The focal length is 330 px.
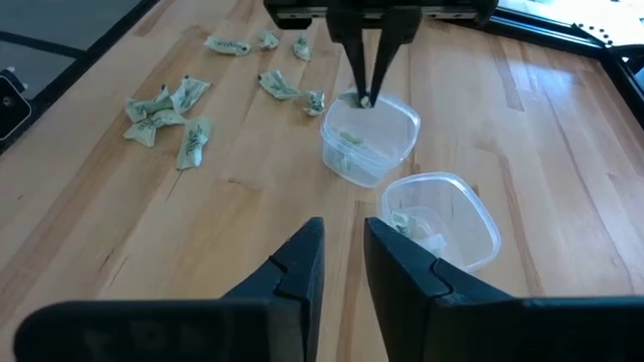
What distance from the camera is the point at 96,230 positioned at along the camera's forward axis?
0.853 ft

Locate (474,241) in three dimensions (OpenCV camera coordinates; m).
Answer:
(0.132, 0.053, 0.279)

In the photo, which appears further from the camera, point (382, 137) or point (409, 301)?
point (382, 137)

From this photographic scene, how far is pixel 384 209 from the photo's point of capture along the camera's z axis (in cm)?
25.1

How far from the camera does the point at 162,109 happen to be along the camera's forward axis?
0.340m

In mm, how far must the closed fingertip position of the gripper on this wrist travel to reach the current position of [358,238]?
188

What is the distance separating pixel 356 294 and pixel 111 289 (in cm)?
18.4

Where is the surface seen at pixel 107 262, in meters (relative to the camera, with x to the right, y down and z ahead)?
(-0.161, 0.063, 0.247)

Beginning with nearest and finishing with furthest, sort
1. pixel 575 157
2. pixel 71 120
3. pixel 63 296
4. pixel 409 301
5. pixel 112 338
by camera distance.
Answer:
pixel 112 338 → pixel 409 301 → pixel 63 296 → pixel 71 120 → pixel 575 157

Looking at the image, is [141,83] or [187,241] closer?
[187,241]

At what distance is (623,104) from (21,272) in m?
0.755

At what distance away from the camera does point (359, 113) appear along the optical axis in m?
0.366

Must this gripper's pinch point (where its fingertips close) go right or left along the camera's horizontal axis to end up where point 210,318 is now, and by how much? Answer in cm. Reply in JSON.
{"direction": "left", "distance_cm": 2.2}

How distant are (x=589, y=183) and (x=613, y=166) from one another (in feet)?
0.197

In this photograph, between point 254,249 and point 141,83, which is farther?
point 141,83

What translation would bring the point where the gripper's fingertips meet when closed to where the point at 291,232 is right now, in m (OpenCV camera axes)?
(-0.035, 0.027, 0.178)

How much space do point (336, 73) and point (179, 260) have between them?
0.979ft

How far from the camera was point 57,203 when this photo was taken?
0.877 feet

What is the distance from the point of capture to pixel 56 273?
23.7cm

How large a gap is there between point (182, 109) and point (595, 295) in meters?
0.437

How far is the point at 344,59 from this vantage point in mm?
453

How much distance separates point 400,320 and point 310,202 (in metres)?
0.234

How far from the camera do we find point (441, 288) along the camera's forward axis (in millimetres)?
63

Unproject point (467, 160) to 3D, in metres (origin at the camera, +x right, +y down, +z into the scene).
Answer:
(0.169, -0.023, 0.374)

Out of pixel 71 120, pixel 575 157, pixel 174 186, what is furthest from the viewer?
pixel 575 157

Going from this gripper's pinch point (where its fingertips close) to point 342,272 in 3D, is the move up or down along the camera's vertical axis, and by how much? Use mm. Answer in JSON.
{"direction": "down", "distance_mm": 58}

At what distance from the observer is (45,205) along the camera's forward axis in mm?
265
